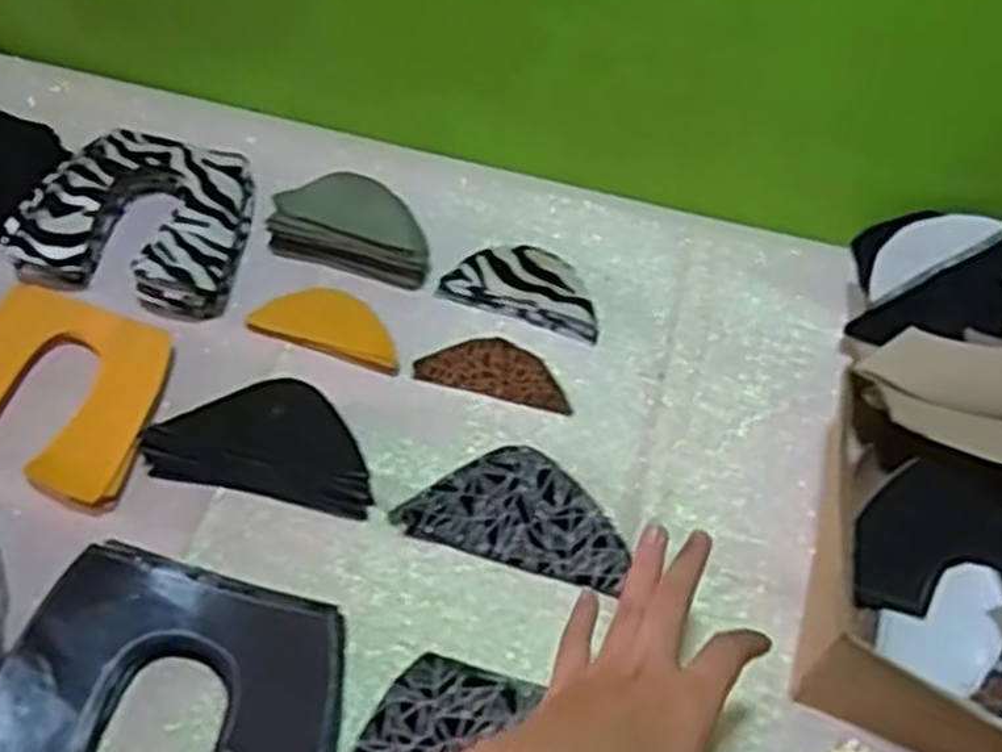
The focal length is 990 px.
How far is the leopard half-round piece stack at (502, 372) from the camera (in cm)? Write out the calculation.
Opposite edges: (412, 365), (570, 404)
Real size ≈ 11.1 cm
Size in the image = √((570 - 412)² + (404 - 365)²) = 163 px
Depth = focal length × real size / size in the image = 990 × 11.1 / 163 = 67.4 cm
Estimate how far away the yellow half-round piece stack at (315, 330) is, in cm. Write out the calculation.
Opposite edges: (248, 314), (400, 362)
Real size ≈ 11.0 cm
Size in the image = √((400 - 248)² + (362 - 314)²) = 159 px
Depth = focal length × real size / size in the image = 990 × 11.0 / 159 = 68.5 cm
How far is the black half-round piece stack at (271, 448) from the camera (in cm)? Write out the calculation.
Opposite edges: (140, 446), (373, 498)
Real size ≈ 15.1 cm
Size in the image = √((373 - 140)² + (498 - 446)²) = 239 px
Depth = focal length × real size / size in the image = 990 × 15.1 / 239 = 62.5 cm
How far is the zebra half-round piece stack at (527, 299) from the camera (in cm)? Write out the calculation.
Opposite edges: (439, 279), (599, 329)
Real size ≈ 12.0 cm
Size in the image = √((599 - 439)² + (329 - 279)²) = 168 px
Depth = focal length × real size / size in the image = 990 × 12.0 / 168 = 70.7 cm
